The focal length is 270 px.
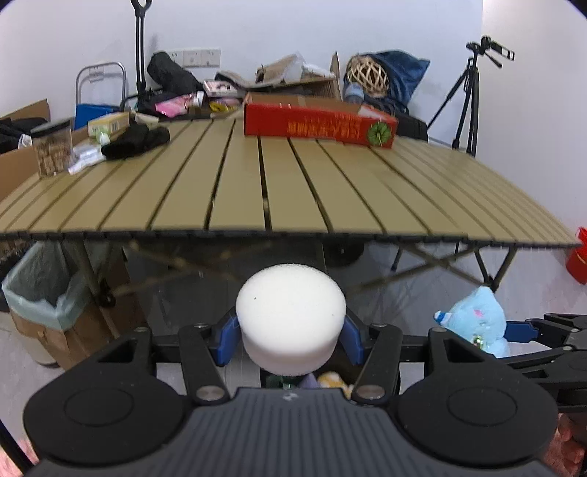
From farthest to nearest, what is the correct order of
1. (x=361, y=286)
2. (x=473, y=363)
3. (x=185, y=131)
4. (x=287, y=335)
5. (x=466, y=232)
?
(x=185, y=131), (x=361, y=286), (x=466, y=232), (x=287, y=335), (x=473, y=363)

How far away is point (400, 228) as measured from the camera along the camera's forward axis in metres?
0.286

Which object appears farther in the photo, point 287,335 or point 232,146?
point 232,146

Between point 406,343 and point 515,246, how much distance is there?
0.354m

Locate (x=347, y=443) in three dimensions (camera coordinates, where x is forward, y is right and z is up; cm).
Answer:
(4.3, 1.1, -3.9)

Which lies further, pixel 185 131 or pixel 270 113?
pixel 185 131

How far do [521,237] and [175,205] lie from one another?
1.595ft

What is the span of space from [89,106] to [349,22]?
127.7cm

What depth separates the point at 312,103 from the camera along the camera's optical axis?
700 mm

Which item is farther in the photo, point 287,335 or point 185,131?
point 185,131

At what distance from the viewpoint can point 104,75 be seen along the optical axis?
2.982ft

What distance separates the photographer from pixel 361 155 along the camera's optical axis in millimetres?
502

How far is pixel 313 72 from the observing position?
0.813 m

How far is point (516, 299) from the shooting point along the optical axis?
92.4 cm

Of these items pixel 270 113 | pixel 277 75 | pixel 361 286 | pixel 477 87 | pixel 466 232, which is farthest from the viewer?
pixel 477 87

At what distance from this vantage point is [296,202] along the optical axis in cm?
30.7

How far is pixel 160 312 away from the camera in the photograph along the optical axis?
75.3cm

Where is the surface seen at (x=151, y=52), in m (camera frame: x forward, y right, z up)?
(0.912, -0.652, 0.899)

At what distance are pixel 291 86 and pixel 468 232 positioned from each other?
71.7 centimetres

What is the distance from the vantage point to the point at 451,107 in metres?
1.239

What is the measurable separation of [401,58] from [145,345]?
1.342m

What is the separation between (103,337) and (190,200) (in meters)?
0.374

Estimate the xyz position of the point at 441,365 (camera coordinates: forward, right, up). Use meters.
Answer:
(0.066, 0.044, -0.035)
